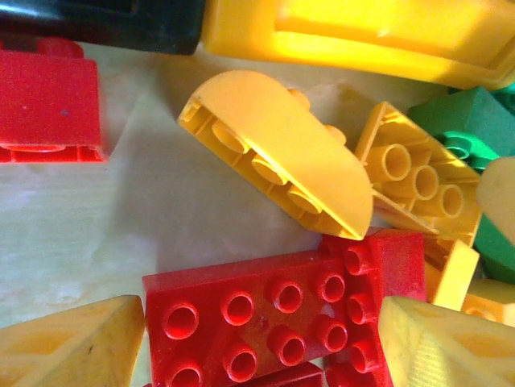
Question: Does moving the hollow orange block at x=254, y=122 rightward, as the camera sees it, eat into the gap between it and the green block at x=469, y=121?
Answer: yes

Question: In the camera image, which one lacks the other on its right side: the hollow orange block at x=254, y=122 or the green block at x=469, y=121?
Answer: the green block

